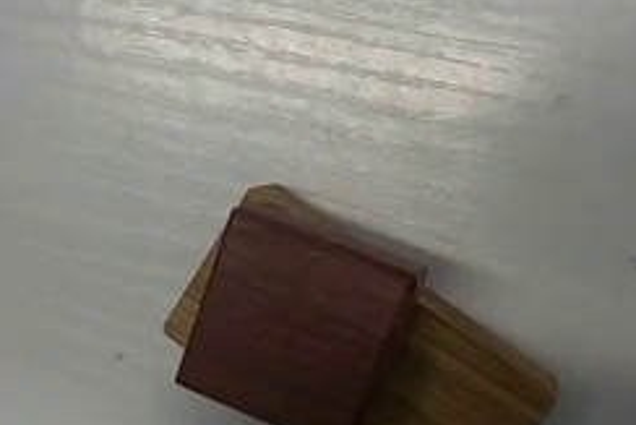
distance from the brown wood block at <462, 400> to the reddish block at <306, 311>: 31 millimetres
